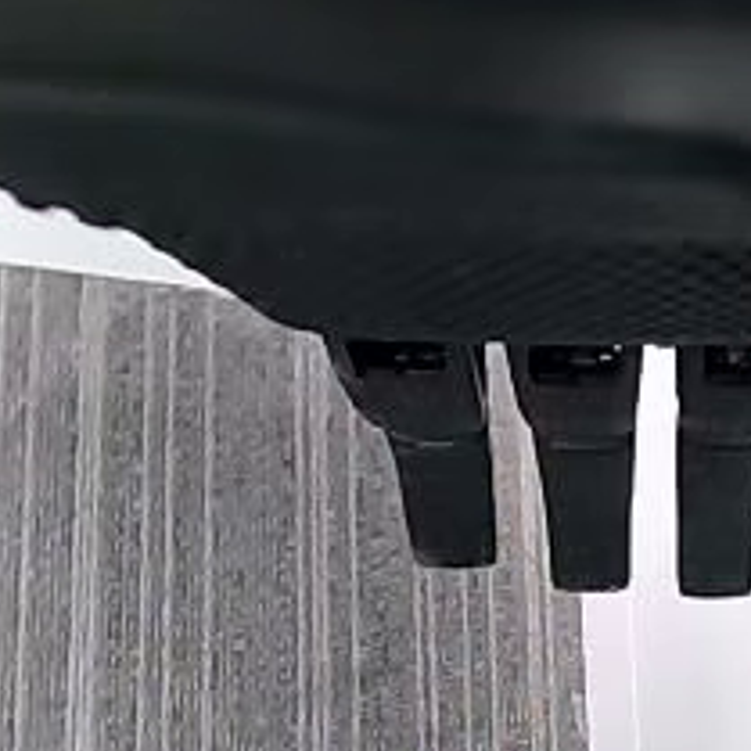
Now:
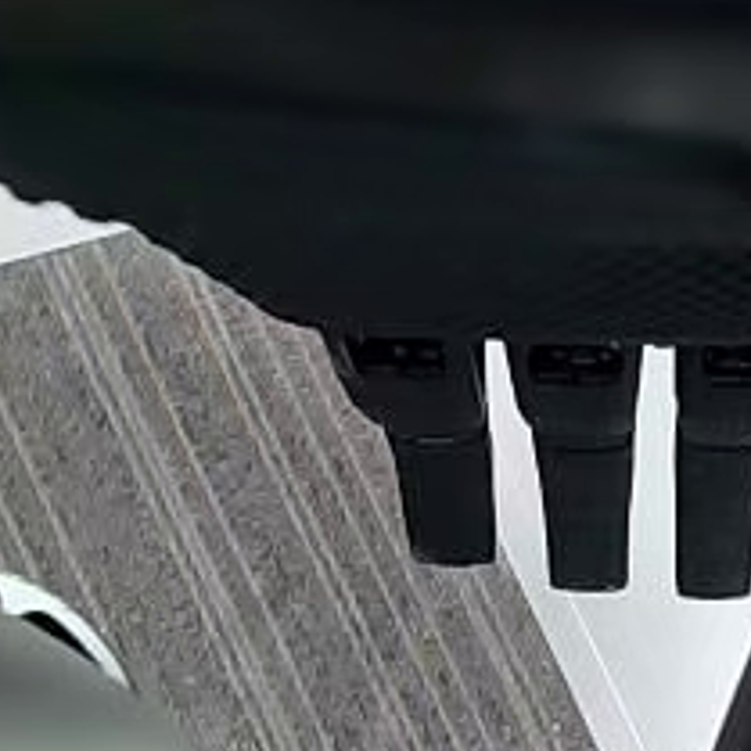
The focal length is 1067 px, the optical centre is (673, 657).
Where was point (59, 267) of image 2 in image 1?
hidden
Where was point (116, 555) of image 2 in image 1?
[250, 583]
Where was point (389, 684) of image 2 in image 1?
out of view
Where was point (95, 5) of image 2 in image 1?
on the gripper
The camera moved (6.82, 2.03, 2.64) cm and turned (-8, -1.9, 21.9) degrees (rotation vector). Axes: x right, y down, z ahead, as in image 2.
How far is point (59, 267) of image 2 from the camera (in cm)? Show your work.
In image 1: hidden, so can't triangulate
Depth ≈ 60.1 cm
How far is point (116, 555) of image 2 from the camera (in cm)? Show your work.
In image 1: (250, 583)
Lens distortion: small
Corrected for the turn = (250, 583) rotated by (8, 1.9, -21.9) degrees = (261, 594)
Shift in x = 261 − 116 = 145 px
Pixels from centre = 261 − 673 = -412 px
Depth = (focal length × move right − pixels from centre × move ahead) / shift = (1067 × 6.82 − (-412) × 2.64) / 145 = (7276.94 − (-1087.68)) / 145 = 8364.62 / 145 = 57.7 cm
